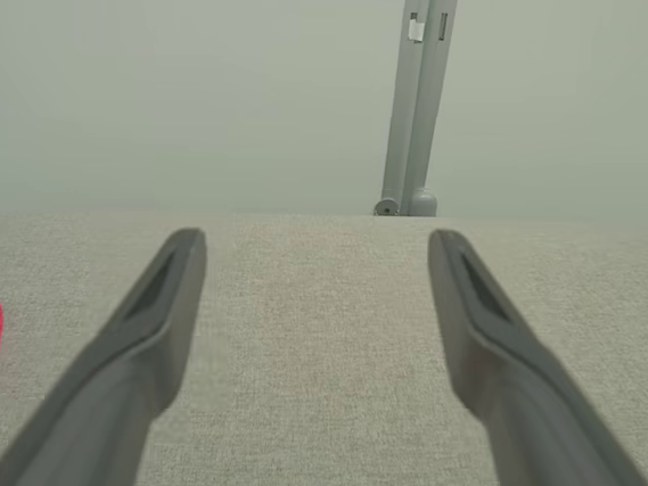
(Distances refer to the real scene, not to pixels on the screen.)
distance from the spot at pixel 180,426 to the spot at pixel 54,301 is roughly 142 mm
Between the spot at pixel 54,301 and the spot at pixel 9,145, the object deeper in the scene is the spot at pixel 9,145.
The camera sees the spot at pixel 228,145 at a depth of 761 mm.
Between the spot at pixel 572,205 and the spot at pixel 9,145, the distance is 827 mm.
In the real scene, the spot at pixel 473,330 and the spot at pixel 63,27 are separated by 735 mm, point to point.
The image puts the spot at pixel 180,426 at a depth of 281 mm.
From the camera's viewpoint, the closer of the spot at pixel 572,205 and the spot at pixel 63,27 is the spot at pixel 63,27.
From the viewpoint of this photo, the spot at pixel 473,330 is 83 mm away.
